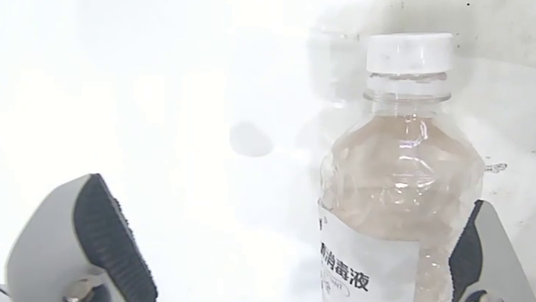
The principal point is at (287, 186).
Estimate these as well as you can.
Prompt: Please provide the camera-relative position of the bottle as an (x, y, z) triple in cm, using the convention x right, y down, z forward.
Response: (3.7, -0.1, 12.0)

